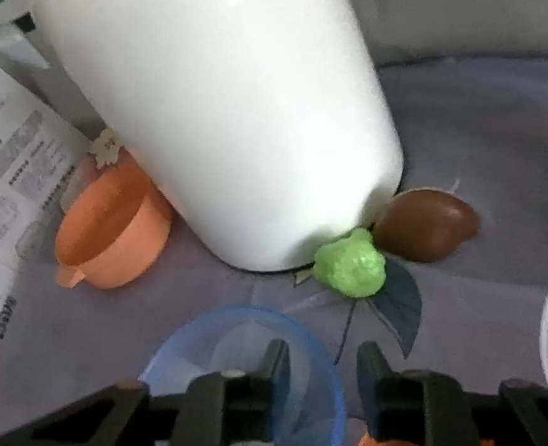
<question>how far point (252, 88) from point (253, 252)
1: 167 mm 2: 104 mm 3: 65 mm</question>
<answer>2</answer>
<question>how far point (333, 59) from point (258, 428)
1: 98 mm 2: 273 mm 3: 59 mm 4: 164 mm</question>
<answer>4</answer>
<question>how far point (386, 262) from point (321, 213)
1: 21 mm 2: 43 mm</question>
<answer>2</answer>
